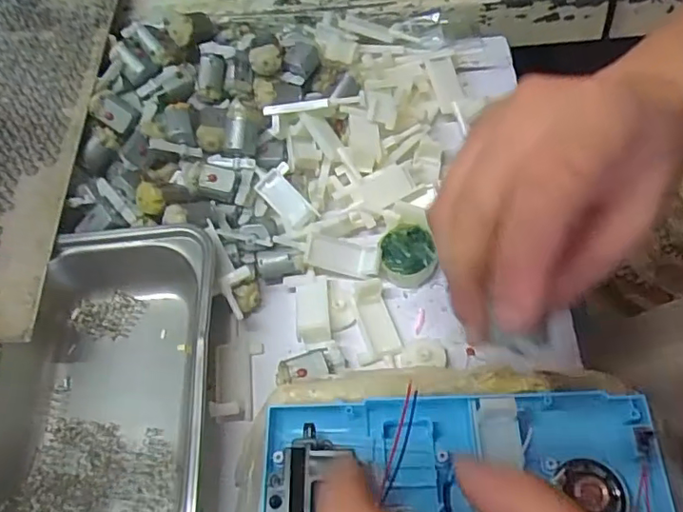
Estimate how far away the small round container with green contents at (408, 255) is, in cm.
31.9
